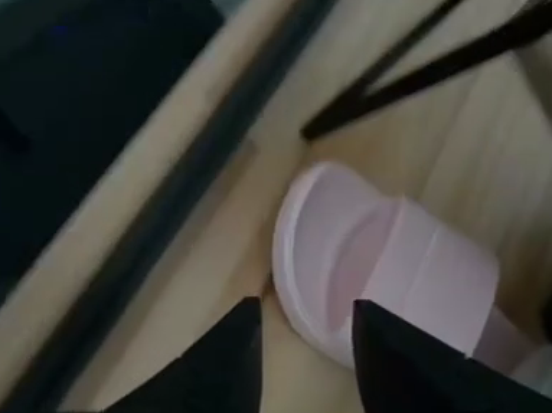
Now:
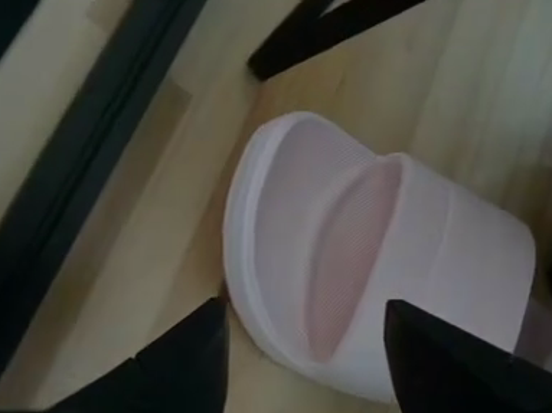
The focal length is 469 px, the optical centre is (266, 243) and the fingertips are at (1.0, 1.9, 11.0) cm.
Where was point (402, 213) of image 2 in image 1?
[396, 238]
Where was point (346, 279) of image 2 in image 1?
[354, 283]
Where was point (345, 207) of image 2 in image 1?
[359, 233]
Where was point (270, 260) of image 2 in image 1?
[303, 263]
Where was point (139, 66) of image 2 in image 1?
[230, 129]
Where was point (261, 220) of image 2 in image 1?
[299, 233]
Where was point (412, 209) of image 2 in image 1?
[404, 236]
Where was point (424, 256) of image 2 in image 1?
[410, 270]
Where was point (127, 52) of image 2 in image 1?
[224, 121]
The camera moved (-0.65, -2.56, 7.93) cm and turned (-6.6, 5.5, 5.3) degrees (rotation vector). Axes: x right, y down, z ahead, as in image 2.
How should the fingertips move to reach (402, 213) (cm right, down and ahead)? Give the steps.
Match in image 1: (396, 238)
Lens distortion: small
Without the rotation = (396, 238) rotated by (6.6, -5.5, -5.3) degrees = (346, 175)
Shift in x = 346 - 402 = -56 px
Pixels from centre = 346 - 266 = 80 px
Depth = (focal length * move right - pixels from centre * move ahead) / shift = (469 * (-0.65) - 80 * 7.93) / (-56) = (-304.85 - 634.4) / (-56) = -939.25 / (-56) = 16.8 cm
Right of the camera = (x - centre x) * depth / focal length = (402 - 266) * 16.8 / 469 = 4.9 cm
Down from the camera = (y - centre y) * depth / focal length = (213 - 243) * 16.8 / 469 = -1.1 cm
From the fingertips = (right, down, depth) - fingertips = (4.9, -1.1, 16.8) - (1.0, 1.9, 11.0) = (3.9, -3.0, 5.8) cm
Between the fingers? no
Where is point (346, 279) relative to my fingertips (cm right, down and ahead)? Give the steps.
Match in image 1: (354, 283)
Lens distortion: small
Without the rotation = (354, 283) rotated by (6.6, -5.5, -5.3) degrees = (309, 223)
Shift in y = 223 - 279 = -56 px
Pixels from centre = 223 - 243 = -20 px
Depth = (focal length * move down - pixels from centre * move ahead) / shift = (469 * (-2.56) - (-20) * 7.93) / (-56) = (-1200.64 - (-158.6)) / (-56) = -1042.04 / (-56) = 18.6 cm
Right of the camera = (x - centre x) * depth / focal length = (346 - 266) * 18.6 / 469 = 3.2 cm
Down from the camera = (y - centre y) * depth / focal length = (279 - 243) * 18.6 / 469 = 1.4 cm
From the fingertips = (right, down, depth) - fingertips = (3.2, 1.4, 18.6) - (1.0, 1.9, 11.0) = (2.2, -0.5, 7.6) cm
Between the fingers? no
